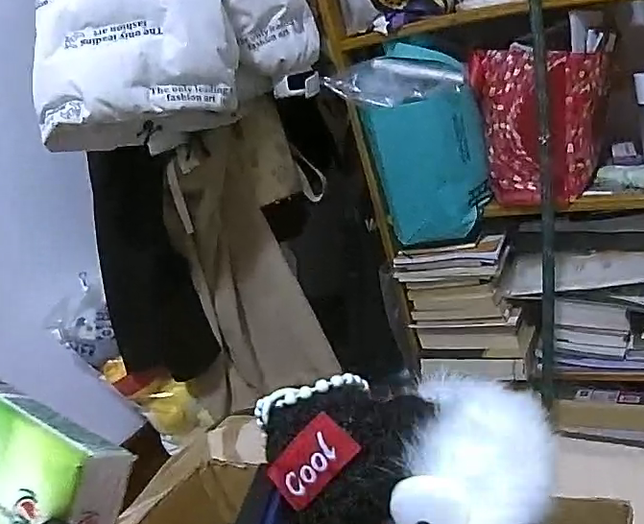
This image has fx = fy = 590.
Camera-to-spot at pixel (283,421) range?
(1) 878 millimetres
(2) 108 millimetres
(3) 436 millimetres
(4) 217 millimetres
(2) 108 millimetres
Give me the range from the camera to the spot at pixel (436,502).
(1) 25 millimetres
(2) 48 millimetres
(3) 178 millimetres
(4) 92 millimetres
(4) 92 millimetres
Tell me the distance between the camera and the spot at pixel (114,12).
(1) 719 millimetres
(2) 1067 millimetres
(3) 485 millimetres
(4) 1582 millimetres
(1) 719 millimetres
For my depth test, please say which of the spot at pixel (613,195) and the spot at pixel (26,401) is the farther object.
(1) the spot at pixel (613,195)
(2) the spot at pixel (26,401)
(1) the spot at pixel (613,195)
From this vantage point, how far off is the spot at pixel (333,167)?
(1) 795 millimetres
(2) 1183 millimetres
(2) 1183 millimetres
